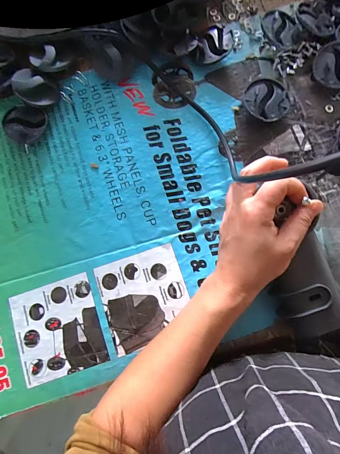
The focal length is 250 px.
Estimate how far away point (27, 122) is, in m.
0.32
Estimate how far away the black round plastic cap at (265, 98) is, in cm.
31.9
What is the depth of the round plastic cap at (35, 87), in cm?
33.3
